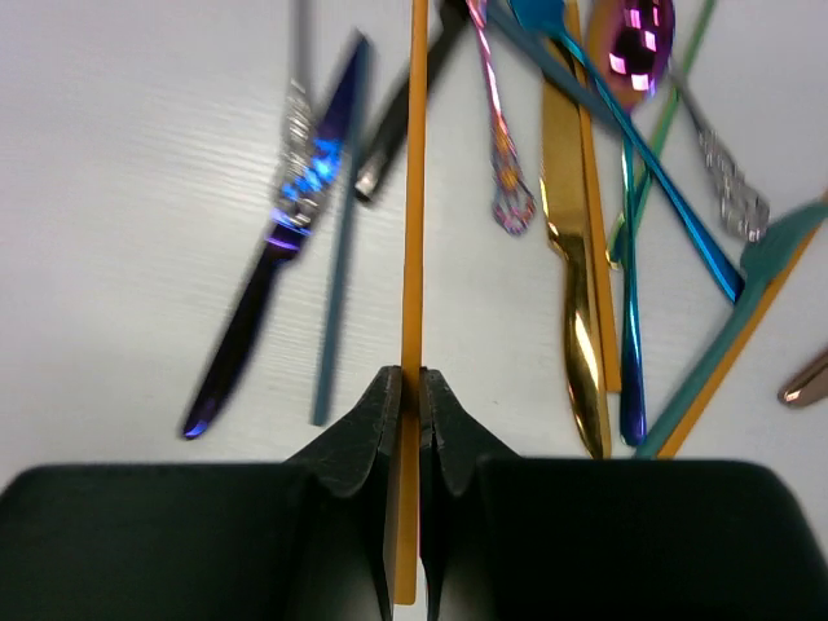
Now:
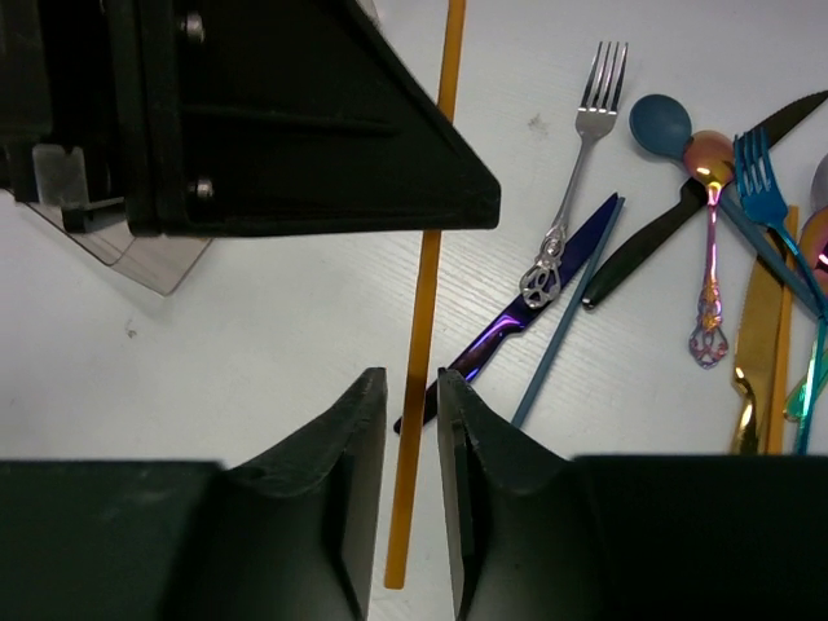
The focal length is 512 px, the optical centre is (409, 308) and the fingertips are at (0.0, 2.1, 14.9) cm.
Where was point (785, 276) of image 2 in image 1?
[578, 93]
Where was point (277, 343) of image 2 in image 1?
out of view
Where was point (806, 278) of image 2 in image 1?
[600, 90]
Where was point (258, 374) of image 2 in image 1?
out of view
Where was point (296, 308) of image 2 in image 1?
out of view
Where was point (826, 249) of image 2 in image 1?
[613, 47]
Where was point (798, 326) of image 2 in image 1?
[603, 151]
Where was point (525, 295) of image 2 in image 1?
[283, 210]
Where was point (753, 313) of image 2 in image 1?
[554, 152]
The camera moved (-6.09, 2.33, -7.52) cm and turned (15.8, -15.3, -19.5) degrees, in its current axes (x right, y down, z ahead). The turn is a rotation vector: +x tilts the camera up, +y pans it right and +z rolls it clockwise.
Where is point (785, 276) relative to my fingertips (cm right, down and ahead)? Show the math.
Same point in image 1: (578, 93)
Lens distortion: small
Corrected for the turn = (578, 93) rotated by (-15.8, 15.3, 19.5) degrees = (777, 321)
Parallax in y = 321 - 276 = 45 px
Pixels from centre = 321 - 308 = 13 px
Depth = (focal length · move down - pixels from centre · move ahead) / parallax = (512 · 2.33 - 13 · (-7.52)) / 45 = (1192.96 - (-97.76)) / 45 = 1290.72 / 45 = 28.7 cm
Right of the camera ≈ 21.4 cm
Down from the camera ≈ -1.8 cm
From the fingertips = (right, down, depth) - fingertips = (21.4, -1.8, 28.7) - (0.0, 2.1, 14.9) = (21.4, -3.9, 13.8) cm
Would the fingertips close on that exact spot? no
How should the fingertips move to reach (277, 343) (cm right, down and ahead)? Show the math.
Same point in image 1: out of view, so can't triangulate
Depth ≈ 36.8 cm
Right of the camera = (x - centre x) · depth / focal length = (277 - 409) · 36.8 / 512 = -9.5 cm
Down from the camera = (y - centre y) · depth / focal length = (343 - 308) · 36.8 / 512 = 2.5 cm
From the fingertips = (right, down, depth) - fingertips = (-9.5, 2.5, 36.8) - (0.0, 2.1, 14.9) = (-9.5, 0.4, 21.9) cm
Would the fingertips close on that exact spot? no
